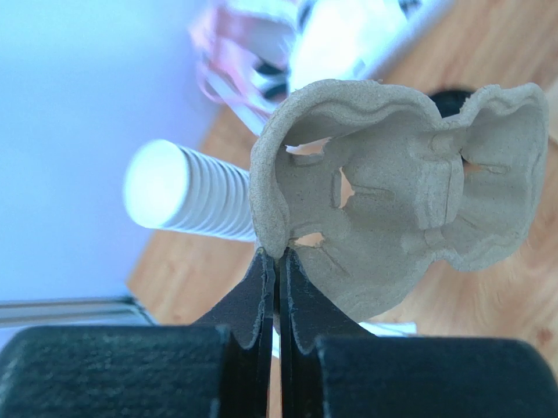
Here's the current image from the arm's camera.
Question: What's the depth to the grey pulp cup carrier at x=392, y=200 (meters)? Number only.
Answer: 0.168

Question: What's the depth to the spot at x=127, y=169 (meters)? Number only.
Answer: 0.613

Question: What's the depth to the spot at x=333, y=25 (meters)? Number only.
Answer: 0.520

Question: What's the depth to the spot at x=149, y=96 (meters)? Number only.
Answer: 0.574

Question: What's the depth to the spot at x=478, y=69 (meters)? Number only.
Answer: 0.495

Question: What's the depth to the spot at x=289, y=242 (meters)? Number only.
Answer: 0.148

